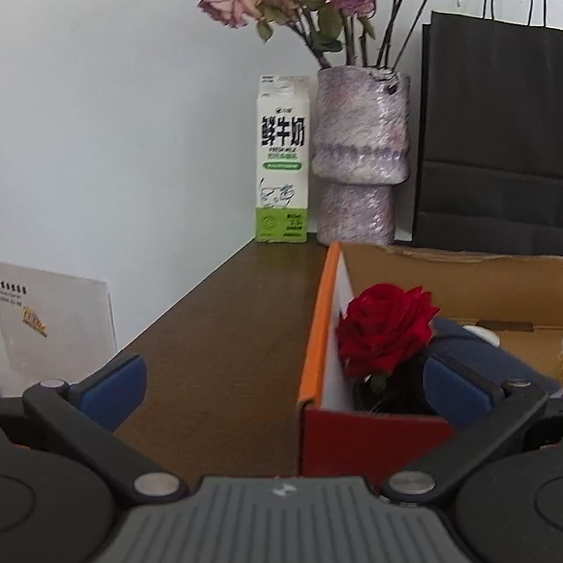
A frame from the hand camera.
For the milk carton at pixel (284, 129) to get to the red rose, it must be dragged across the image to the right.
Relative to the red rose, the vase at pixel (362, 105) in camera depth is farther.
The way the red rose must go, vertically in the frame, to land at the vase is up.
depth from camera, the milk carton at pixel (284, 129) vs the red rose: farther
